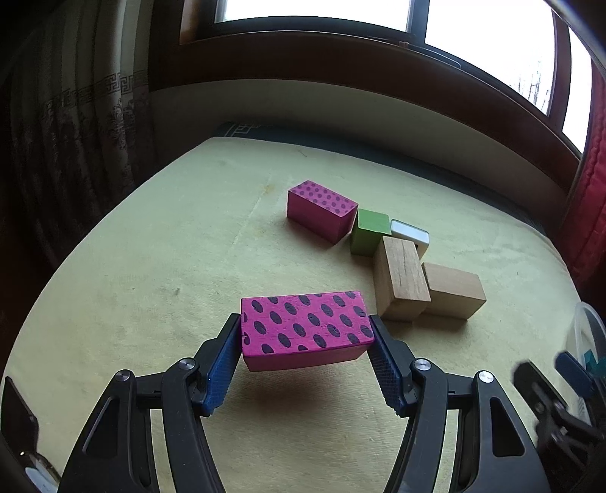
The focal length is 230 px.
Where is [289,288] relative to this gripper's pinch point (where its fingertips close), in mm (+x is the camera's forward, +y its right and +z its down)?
(37, -10, -12)

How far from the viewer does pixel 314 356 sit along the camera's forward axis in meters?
0.095

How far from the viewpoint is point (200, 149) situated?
0.334m

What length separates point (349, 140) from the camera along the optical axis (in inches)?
15.98

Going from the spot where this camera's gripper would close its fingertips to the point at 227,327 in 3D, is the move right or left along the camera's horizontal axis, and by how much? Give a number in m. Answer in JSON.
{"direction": "left", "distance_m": 0.034}

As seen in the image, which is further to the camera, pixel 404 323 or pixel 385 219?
pixel 385 219

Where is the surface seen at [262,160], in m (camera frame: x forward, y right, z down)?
(0.310, -0.058, -0.137)

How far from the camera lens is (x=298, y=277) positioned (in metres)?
0.175

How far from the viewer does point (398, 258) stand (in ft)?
0.525

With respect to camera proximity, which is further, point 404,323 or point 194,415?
point 404,323

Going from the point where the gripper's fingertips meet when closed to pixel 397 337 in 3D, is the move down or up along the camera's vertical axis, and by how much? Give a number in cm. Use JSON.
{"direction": "down", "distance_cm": 2.1}

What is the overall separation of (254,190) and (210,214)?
0.062 meters

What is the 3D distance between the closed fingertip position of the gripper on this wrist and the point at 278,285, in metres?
0.044

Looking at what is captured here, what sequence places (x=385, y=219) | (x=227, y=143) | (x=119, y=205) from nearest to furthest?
1. (x=385, y=219)
2. (x=119, y=205)
3. (x=227, y=143)

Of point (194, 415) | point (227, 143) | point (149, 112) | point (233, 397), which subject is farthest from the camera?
point (149, 112)

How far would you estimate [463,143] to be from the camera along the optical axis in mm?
353

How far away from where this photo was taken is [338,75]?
33.4 cm

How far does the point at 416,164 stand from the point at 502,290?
0.944ft

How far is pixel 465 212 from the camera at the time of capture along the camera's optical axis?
0.927 ft

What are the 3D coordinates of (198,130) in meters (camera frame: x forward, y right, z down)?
(0.462, -0.254, -0.306)

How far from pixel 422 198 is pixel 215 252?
0.270m

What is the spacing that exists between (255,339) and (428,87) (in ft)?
1.589

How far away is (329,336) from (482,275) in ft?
0.692

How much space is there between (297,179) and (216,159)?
0.448ft

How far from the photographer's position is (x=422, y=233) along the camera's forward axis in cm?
18.6

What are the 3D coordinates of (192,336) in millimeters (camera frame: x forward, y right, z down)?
(132, -71, 52)

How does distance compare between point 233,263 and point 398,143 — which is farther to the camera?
point 398,143
